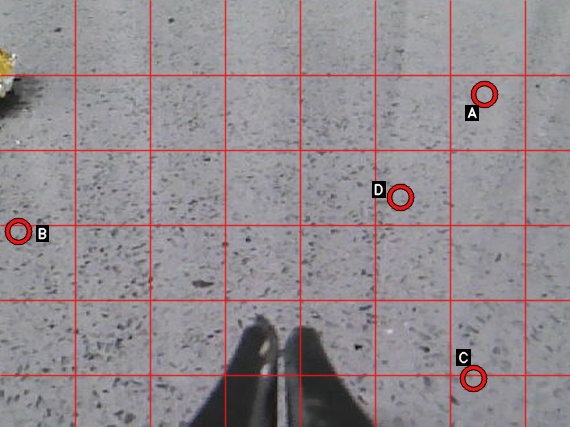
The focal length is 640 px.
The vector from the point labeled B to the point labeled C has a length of 0.147 m.
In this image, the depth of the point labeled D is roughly 0.222 m.
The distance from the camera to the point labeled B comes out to 0.211 m.
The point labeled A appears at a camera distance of 0.279 m.
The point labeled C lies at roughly 0.163 m from the camera.
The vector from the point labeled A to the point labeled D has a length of 0.086 m.
